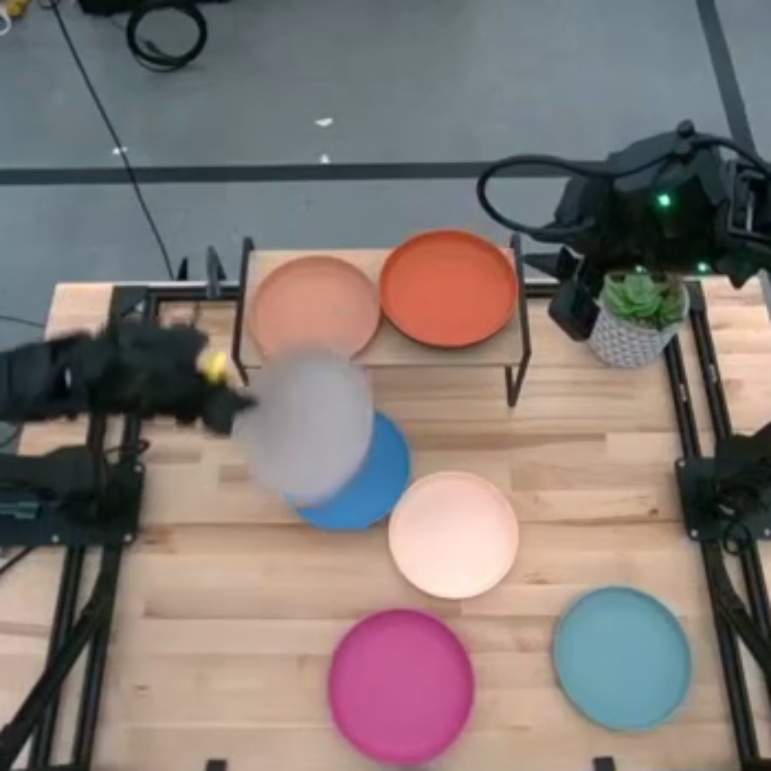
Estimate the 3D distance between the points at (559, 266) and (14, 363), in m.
0.534
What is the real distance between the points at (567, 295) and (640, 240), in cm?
7.5
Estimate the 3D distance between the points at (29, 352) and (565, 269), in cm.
52.7
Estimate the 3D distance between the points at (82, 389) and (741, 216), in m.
0.604
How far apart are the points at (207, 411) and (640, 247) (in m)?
0.460
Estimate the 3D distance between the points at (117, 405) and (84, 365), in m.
0.062
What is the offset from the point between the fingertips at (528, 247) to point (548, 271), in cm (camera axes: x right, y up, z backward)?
1.5, -3.0, 2.8
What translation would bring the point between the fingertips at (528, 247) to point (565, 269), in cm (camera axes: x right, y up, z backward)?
2.3, -3.5, 6.7
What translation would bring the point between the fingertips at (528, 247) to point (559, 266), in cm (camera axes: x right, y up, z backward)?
1.5, -3.4, 7.4
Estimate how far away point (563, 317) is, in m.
0.623
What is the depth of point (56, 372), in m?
0.694
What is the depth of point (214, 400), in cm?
73.7
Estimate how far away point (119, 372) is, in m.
0.680
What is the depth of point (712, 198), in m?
0.532
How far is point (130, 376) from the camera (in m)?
0.687
